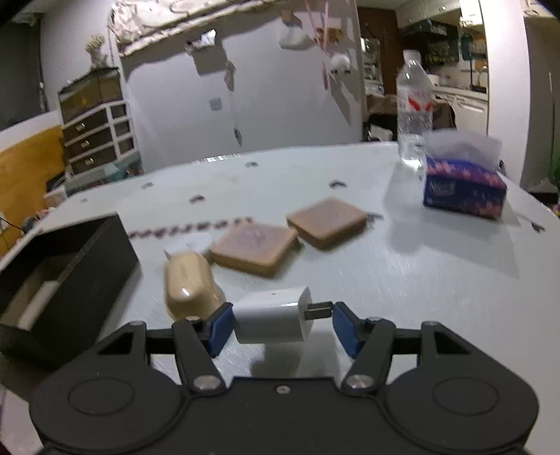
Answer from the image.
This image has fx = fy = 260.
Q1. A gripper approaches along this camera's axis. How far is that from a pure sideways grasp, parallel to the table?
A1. 31°

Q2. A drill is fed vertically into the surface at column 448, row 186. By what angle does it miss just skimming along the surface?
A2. 3°

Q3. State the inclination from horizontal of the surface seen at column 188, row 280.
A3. 3°

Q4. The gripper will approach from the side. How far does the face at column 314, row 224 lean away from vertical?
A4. 89°

